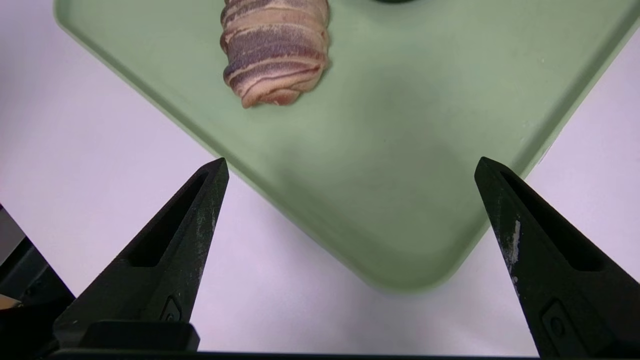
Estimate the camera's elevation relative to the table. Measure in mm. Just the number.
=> 198
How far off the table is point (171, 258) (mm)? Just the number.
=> 131
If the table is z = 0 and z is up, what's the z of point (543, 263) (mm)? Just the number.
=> 110
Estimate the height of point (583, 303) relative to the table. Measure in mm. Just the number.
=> 121
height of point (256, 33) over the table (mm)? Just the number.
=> 45
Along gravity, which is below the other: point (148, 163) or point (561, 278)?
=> point (148, 163)
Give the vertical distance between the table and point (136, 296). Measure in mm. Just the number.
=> 140
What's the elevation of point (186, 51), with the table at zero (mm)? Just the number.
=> 0
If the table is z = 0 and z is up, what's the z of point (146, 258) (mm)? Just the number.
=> 129
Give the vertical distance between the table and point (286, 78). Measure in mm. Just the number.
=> 37
